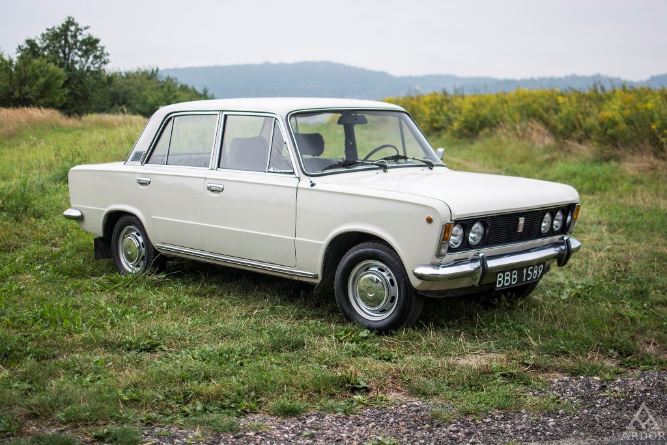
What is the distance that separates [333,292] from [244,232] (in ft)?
3.46

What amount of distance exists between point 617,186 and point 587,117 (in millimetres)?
4058

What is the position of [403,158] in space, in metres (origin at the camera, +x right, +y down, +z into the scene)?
(0.64, -0.58, 6.34)

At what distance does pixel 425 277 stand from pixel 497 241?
0.78 m

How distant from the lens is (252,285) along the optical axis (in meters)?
6.60

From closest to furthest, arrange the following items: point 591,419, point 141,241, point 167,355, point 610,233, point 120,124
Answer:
point 591,419, point 167,355, point 141,241, point 610,233, point 120,124

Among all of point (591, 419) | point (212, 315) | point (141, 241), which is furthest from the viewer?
point (141, 241)

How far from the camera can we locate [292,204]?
558 cm

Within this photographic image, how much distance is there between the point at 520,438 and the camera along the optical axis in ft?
12.0

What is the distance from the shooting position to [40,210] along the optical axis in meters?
9.09

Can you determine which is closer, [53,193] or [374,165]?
[374,165]

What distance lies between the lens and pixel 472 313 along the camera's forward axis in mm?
5770

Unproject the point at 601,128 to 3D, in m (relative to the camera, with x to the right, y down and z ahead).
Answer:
(5.74, -2.01, 14.95)

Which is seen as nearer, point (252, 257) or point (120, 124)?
point (252, 257)

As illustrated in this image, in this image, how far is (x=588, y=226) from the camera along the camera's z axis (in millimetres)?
9359

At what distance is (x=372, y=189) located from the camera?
517 cm

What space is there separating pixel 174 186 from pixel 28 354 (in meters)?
2.14

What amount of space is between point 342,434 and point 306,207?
2183 mm

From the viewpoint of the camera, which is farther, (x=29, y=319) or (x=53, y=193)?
(x=53, y=193)

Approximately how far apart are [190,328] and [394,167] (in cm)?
222

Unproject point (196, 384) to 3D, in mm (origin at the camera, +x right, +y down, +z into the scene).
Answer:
(-833, 985, 4238)

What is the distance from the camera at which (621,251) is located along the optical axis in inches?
315

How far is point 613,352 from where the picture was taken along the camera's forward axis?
495 cm
